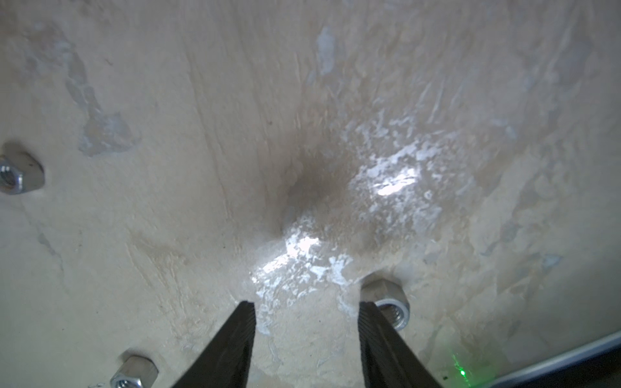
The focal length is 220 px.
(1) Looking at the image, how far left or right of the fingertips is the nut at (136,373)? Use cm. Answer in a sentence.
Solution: With respect to the gripper tips, the lateral displacement of the nut at (136,373) is 12cm left.
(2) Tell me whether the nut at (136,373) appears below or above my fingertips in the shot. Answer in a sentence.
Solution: In the shot, the nut at (136,373) is below the fingertips.
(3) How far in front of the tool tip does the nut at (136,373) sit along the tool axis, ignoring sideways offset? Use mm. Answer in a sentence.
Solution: Looking down the gripper's axis, the fingertips are behind the nut at (136,373) by 20mm.
